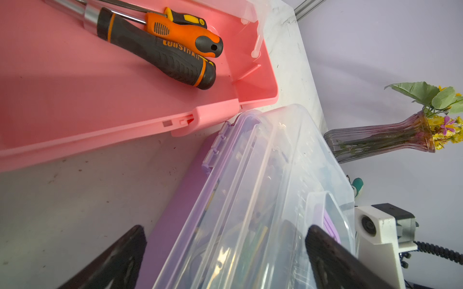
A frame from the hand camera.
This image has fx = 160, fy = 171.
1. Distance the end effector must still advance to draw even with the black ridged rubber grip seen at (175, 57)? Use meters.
0.126
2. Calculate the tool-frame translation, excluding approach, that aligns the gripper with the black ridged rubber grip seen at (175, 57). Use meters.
left 0.056, up 0.086
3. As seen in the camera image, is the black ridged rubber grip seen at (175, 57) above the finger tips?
yes
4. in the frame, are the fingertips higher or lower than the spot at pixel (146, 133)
lower
